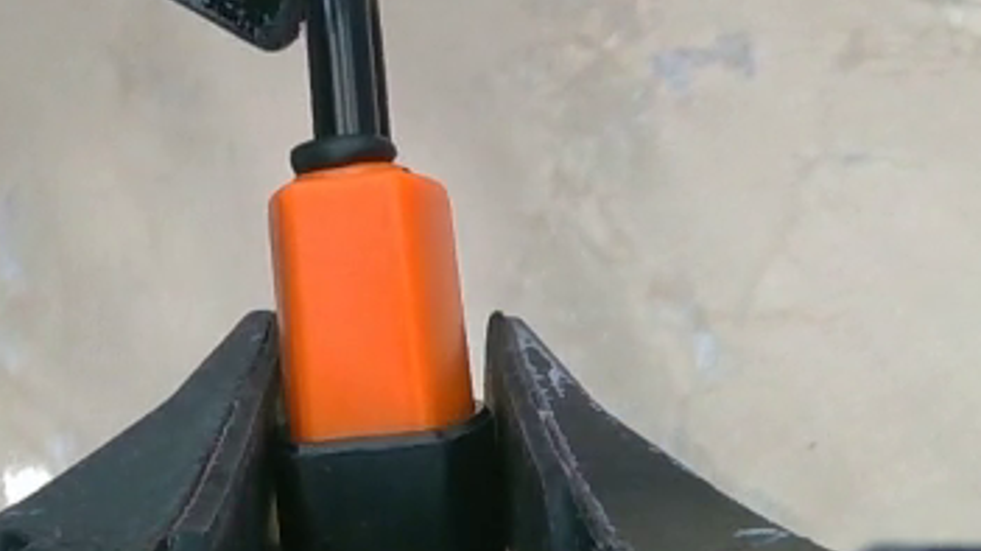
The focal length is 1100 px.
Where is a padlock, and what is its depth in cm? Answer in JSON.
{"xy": [389, 482], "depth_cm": 10.3}
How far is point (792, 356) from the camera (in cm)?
48.5
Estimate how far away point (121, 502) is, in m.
0.08
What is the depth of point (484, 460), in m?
0.09
